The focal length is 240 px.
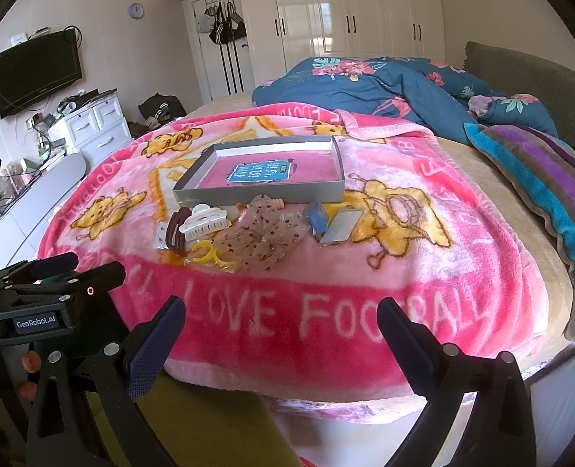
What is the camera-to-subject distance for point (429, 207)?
32.4cm

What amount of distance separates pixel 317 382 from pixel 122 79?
8.615 ft

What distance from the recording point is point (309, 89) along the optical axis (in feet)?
2.214

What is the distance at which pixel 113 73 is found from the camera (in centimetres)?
134.1

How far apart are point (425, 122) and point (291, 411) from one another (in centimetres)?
88.6

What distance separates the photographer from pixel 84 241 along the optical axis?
363 millimetres

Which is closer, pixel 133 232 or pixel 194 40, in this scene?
pixel 133 232

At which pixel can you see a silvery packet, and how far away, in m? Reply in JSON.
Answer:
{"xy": [341, 227], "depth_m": 0.308}

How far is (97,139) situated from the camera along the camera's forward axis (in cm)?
111.4

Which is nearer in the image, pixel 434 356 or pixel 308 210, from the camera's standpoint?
pixel 434 356

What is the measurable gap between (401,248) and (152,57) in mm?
3029

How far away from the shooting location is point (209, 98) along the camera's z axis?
3090 mm

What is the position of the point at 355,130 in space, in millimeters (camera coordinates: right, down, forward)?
(183, -275, 576)

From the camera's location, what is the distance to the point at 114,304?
258 mm

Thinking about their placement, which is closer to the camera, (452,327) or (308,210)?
(452,327)

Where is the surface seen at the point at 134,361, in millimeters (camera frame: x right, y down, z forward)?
(-52, 44, 59)

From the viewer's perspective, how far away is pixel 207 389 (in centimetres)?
26.1

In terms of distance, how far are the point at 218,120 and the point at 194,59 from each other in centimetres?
307.6
